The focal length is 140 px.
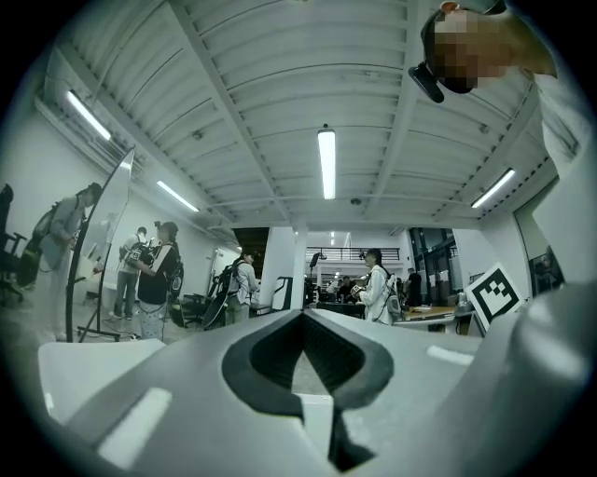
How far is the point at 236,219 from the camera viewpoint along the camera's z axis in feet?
12.140

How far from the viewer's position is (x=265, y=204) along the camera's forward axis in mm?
3103

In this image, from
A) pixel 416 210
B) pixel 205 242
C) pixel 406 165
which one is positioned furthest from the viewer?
pixel 205 242

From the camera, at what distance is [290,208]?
10.484 ft

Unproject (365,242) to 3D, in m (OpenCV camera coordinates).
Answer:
(2.874, 0.138, 5.806)

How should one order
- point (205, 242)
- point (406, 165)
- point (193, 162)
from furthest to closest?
1. point (205, 242)
2. point (193, 162)
3. point (406, 165)

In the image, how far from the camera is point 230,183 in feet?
8.114

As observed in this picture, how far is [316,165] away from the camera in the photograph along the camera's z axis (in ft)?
6.479

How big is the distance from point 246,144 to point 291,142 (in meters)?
0.578

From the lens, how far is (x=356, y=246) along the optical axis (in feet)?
19.129

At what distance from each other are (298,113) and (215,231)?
4122 mm

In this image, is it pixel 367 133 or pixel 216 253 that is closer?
pixel 367 133

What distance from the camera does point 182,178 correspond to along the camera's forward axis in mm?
2082

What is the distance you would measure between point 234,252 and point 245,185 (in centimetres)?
312.1

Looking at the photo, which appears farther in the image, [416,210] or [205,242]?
[205,242]

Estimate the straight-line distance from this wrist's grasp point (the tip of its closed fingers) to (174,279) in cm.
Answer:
171.3

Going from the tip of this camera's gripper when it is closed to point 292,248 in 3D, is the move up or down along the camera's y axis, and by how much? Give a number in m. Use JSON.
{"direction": "down", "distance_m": 0.219}

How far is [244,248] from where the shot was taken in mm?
4266

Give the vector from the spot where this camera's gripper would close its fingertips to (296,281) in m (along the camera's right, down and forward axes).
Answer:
(-0.076, 0.826, 2.726)

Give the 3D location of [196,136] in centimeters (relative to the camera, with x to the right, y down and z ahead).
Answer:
(-144.6, -145.2, 143.9)

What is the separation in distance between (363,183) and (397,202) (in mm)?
1038

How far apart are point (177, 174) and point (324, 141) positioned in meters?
2.601

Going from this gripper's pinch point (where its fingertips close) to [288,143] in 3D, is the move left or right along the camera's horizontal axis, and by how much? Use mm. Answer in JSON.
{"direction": "left", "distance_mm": 151}

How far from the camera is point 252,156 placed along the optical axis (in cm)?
166.6

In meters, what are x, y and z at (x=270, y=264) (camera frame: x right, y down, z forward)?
(-0.703, 0.610, 3.396)

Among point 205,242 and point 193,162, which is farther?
point 205,242

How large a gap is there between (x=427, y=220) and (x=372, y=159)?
2.342m
